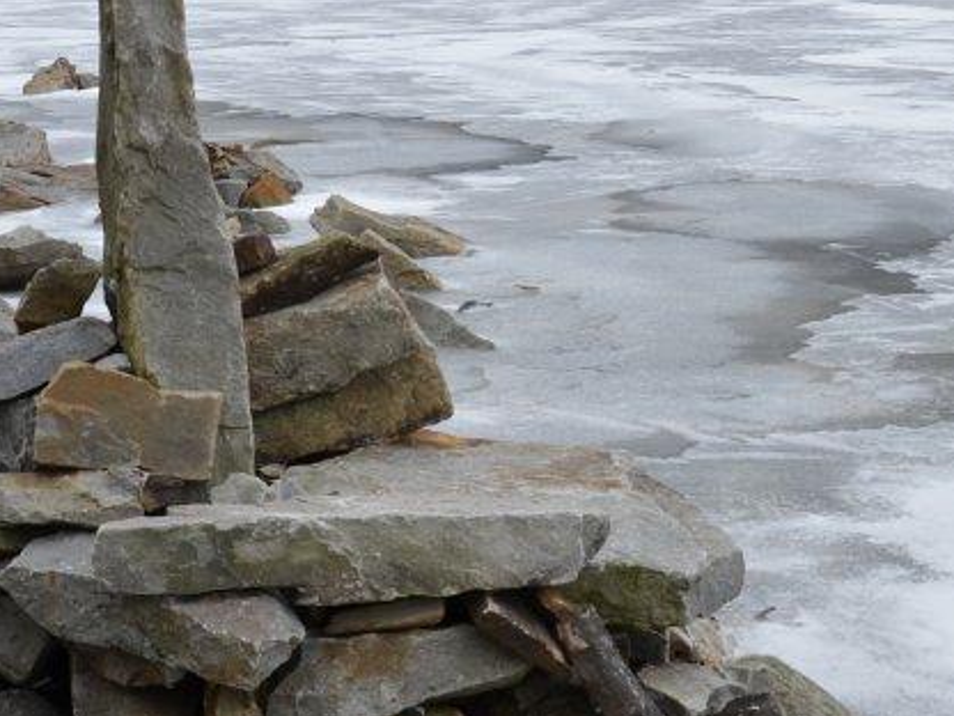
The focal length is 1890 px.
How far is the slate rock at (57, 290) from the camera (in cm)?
582.0
